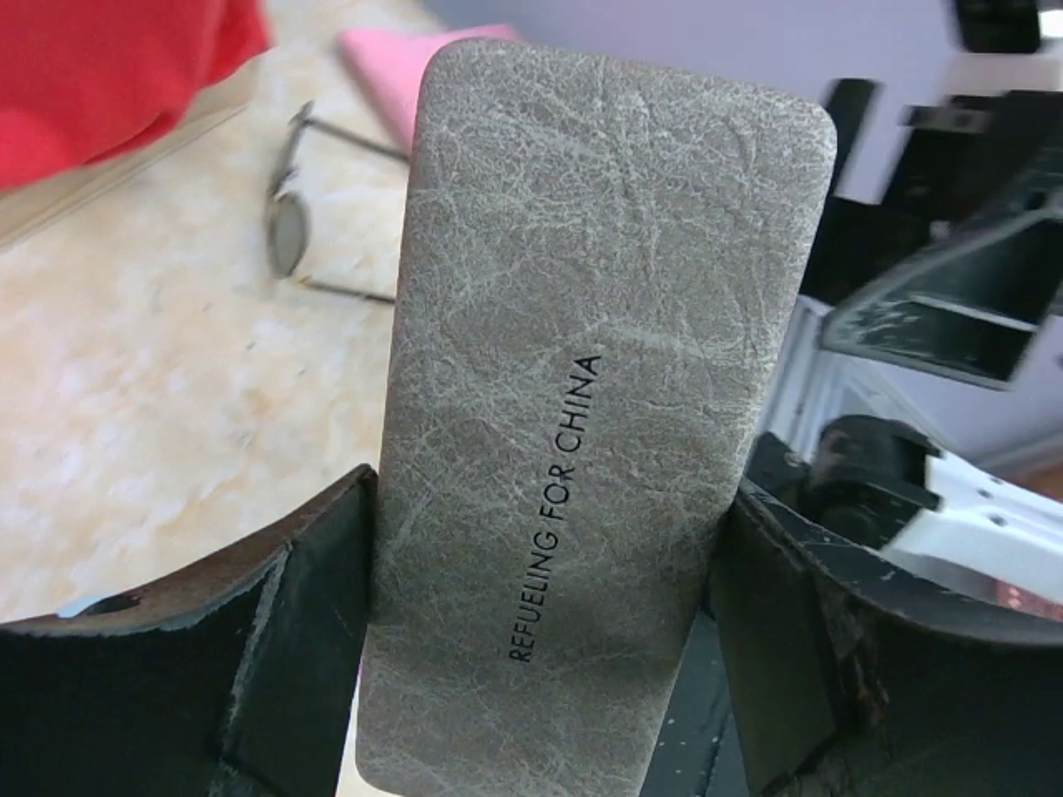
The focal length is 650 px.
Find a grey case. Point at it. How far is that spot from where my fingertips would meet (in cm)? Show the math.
Where the fingertips would meet: at (544, 483), depth ~ 14.9 cm
Grey case: at (615, 215), depth ~ 10.0 cm
Forward = object depth - fingertip depth = 10.0 - 14.9 = -4.9 cm
Right of the fingertips ~ 1.1 cm
Down from the fingertips ~ -4.8 cm
Distance = sqrt(forward**2 + right**2 + down**2) = sqrt((-4.9)**2 + 1.1**2 + (-4.8)**2) = 6.9 cm
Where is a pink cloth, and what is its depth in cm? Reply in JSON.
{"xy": [389, 62], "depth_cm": 54.0}
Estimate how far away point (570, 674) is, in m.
0.12
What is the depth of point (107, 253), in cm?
38.3
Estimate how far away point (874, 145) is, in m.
0.60
